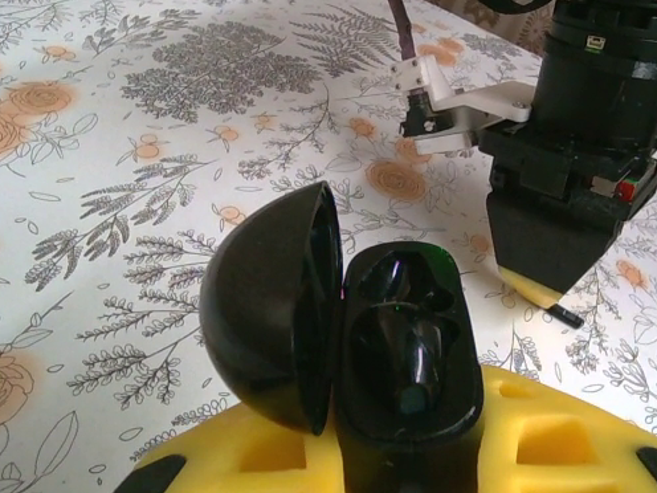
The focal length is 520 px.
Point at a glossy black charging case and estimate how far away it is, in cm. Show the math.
Pixel: (374, 342)
Edge pixels: (236, 228), (477, 448)
Span in the image = √((477 - 236)² + (448 - 228)²) = 326 px
Actual span ≈ 4.4 cm
Distance = focal length × actual span / span in the image = 520 × 4.4 / 326 = 7.0 cm
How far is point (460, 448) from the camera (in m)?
0.062
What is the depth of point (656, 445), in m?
0.062
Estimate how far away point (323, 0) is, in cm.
51.0
